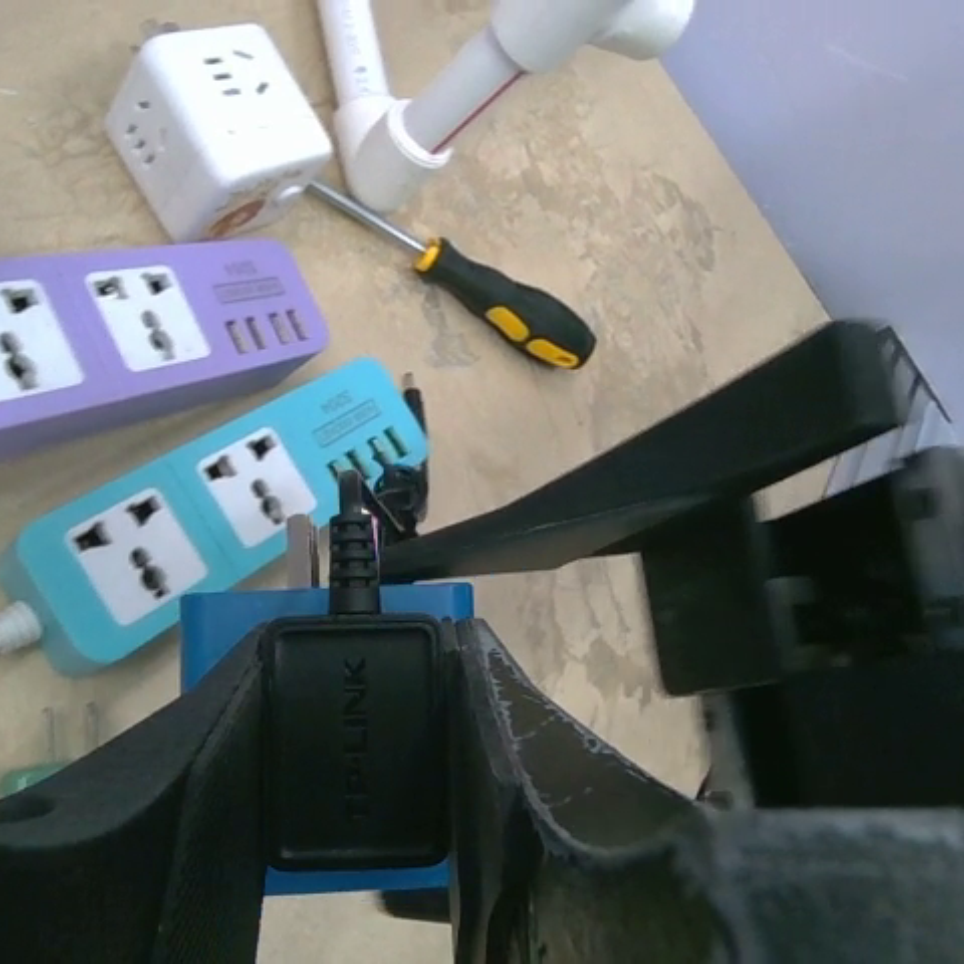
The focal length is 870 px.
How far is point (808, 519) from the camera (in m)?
0.187
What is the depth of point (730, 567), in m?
0.193
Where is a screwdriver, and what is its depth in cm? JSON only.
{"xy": [537, 322], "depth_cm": 42.1}
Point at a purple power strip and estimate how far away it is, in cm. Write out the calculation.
Pixel: (29, 352)
Opposite edges: (58, 256), (102, 429)
Apparent size = sqrt((102 - 58)**2 + (429 - 256)**2) = 179 px
Actual size ~ 5.3 cm
Depth = focal length * actual size / apparent size = 870 * 5.3 / 179 = 25.8 cm
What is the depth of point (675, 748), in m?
0.430
